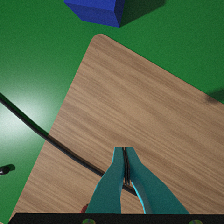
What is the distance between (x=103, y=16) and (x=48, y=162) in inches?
9.07

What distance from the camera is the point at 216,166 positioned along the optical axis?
0.20 metres

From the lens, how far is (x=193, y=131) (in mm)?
197

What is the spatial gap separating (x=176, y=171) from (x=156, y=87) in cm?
12.9

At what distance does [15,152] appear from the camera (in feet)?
0.84

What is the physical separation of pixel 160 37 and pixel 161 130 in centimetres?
12.0

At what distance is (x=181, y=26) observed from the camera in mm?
171

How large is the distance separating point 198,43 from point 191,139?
0.12 metres

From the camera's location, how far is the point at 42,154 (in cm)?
24.6

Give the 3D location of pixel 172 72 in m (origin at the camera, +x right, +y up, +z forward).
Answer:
(0.077, 0.050, 0.184)

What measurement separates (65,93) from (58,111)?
1.23 inches

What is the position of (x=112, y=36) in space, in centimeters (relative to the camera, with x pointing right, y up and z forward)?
(0.1, 9.6, 18.5)

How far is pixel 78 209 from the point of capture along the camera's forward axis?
26.3cm

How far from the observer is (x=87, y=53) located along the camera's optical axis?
7.66 inches

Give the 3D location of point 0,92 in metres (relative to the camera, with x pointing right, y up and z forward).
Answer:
(-0.177, 0.031, 0.231)

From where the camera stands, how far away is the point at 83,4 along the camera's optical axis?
13.7 cm

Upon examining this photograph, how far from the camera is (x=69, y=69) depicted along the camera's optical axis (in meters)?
0.20
